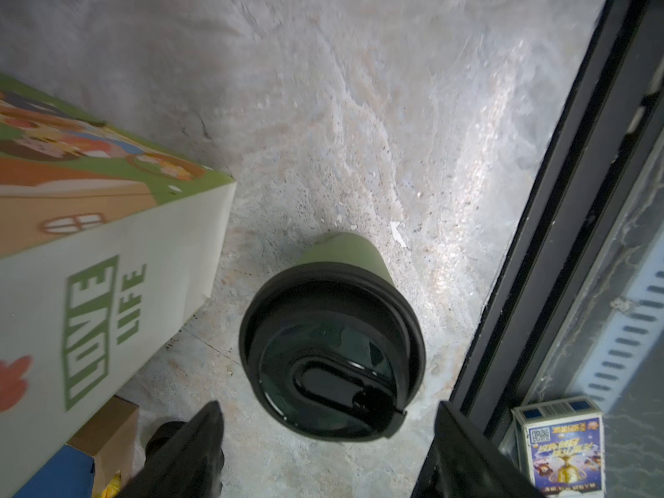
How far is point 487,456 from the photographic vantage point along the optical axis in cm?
6.9

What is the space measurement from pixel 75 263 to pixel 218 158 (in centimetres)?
13.8

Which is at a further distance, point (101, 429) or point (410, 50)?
point (101, 429)

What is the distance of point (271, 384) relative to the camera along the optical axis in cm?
12.5

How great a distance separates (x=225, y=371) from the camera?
0.936 feet

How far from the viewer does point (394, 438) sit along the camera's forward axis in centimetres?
28.7

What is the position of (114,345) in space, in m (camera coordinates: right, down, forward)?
(-0.116, 0.048, 0.145)

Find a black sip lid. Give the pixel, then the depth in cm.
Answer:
(331, 358), 11.4 cm

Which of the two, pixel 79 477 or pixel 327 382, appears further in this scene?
pixel 79 477

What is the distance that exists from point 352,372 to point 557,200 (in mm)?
192

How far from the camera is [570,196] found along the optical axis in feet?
0.655

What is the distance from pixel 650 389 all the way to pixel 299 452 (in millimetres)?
330

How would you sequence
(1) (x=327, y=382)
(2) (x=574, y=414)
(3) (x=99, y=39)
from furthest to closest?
(2) (x=574, y=414), (3) (x=99, y=39), (1) (x=327, y=382)

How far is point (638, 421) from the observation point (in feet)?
0.798

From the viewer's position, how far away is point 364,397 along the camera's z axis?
4.64 inches

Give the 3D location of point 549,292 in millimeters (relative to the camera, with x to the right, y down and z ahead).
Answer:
(171, 32, 222)

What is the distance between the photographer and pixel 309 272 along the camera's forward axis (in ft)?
0.392

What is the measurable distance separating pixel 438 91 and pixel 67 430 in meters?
0.275
